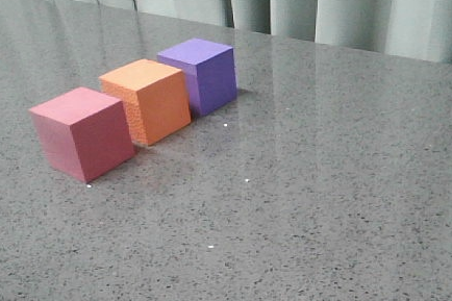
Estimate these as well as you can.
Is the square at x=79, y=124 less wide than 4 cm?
no

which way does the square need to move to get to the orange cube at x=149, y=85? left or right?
right

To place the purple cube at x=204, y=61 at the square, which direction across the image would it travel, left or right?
left

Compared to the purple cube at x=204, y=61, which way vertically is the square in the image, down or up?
down

